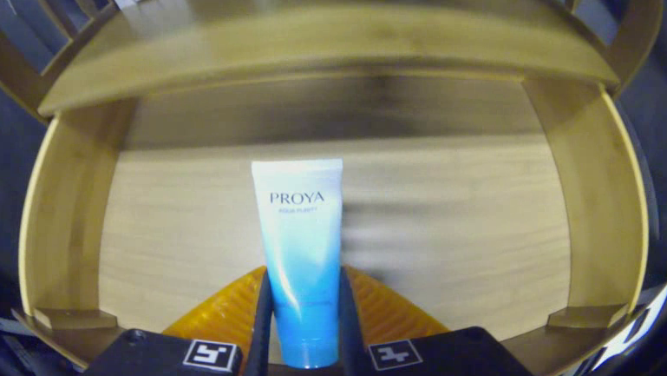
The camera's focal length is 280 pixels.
**Question:** What depth does the camera see the surface at x=89, y=97 at?
1. 28.6 centimeters
2. 13.7 centimeters
**Answer:** 2. 13.7 centimeters

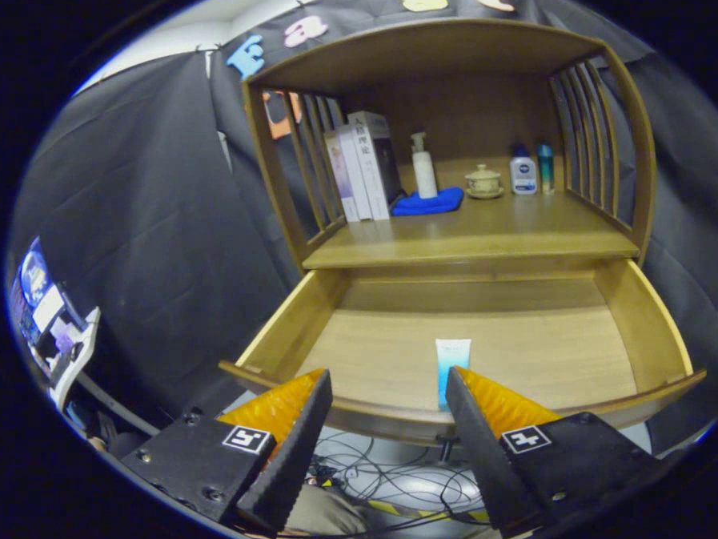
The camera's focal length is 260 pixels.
**Question:** What depth does the camera see the surface at x=314, y=367 at?
1. 36.2 centimeters
2. 18.5 centimeters
**Answer:** 1. 36.2 centimeters

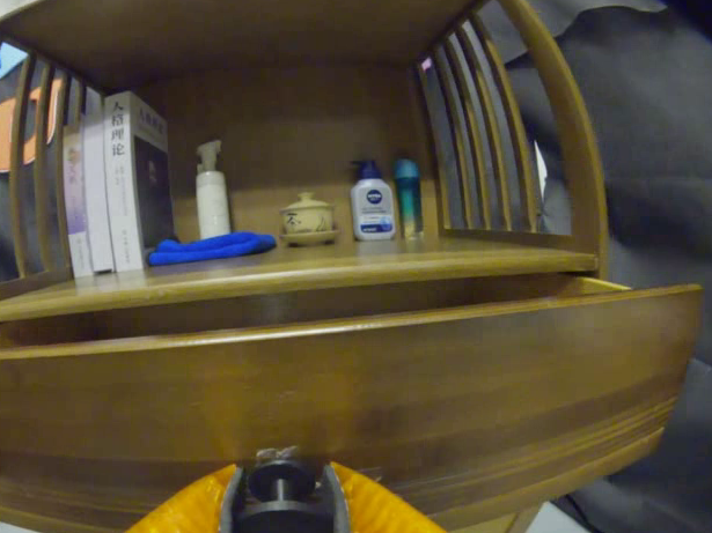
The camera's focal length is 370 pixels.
**Question:** What depth does the camera see the surface at x=412, y=263 at?
1. 24.8 centimeters
2. 44.0 centimeters
3. 14.0 centimeters
4. 7.9 centimeters
**Answer:** 1. 24.8 centimeters

